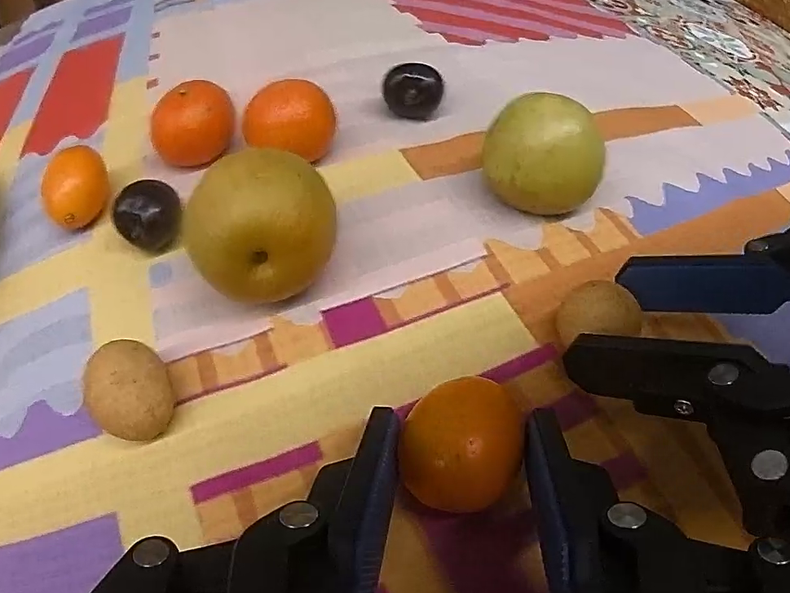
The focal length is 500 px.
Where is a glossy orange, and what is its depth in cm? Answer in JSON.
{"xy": [461, 444], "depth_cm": 10.5}
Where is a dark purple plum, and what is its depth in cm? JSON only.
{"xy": [146, 214], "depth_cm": 14.9}
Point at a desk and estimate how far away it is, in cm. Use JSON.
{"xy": [549, 11], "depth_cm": 37.7}
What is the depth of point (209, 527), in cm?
10.8
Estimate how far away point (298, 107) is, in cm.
18.0
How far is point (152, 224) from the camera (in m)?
0.152
